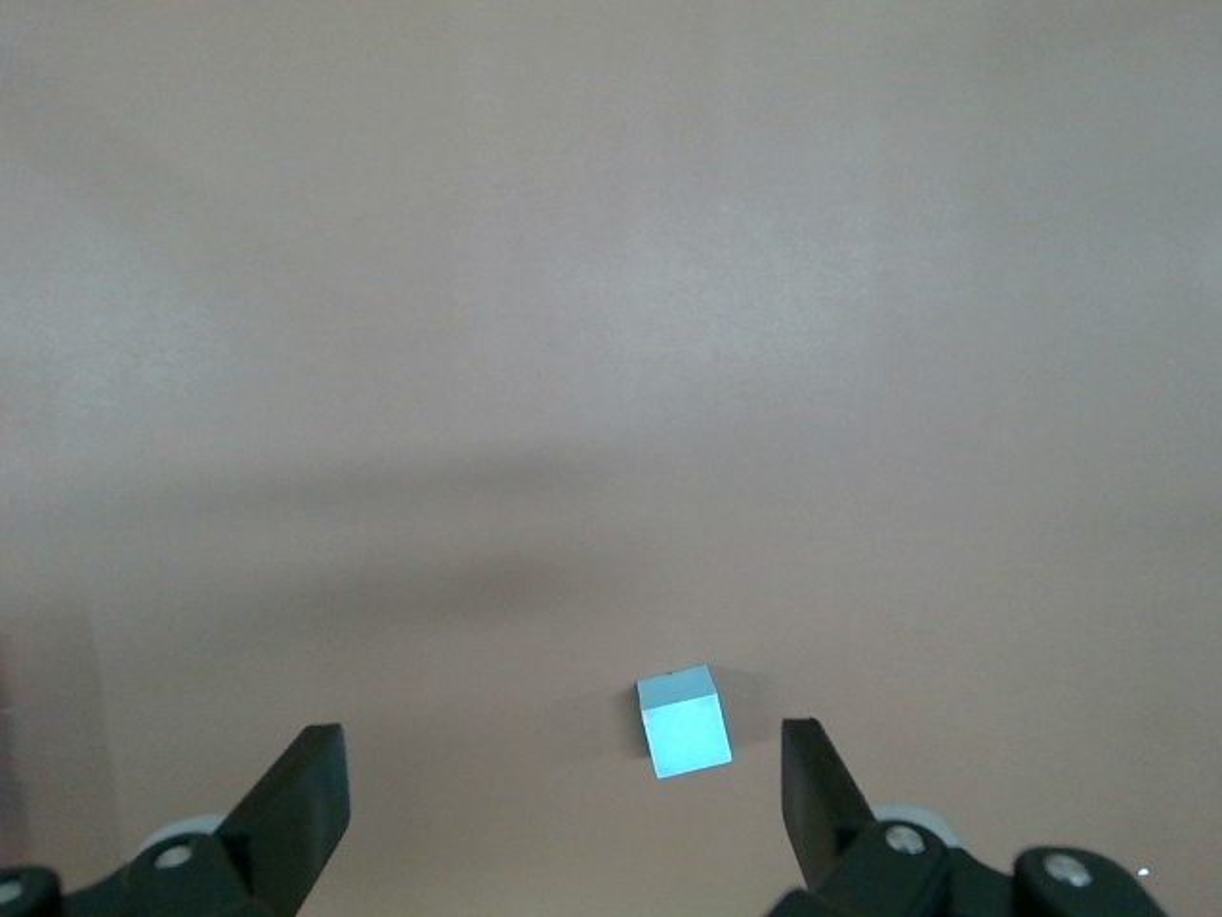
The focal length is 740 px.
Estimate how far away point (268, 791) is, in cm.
12.1
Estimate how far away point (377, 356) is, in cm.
59.3
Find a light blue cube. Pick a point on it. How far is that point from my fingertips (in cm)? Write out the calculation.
Where the fingertips would meet: pixel (567, 730), depth: about 16.4 cm
Light blue cube: pixel (684, 723), depth: about 57.9 cm
Ahead = object depth - fingertip depth = 57.9 - 16.4 = 41.5 cm
Right of the fingertips: about 6.5 cm
Down from the fingertips: about 14.6 cm
Total distance = sqrt(ahead^2 + right^2 + down^2) = sqrt(41.5^2 + 6.5^2 + 14.6^2) = 44.5 cm
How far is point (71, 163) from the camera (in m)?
0.570
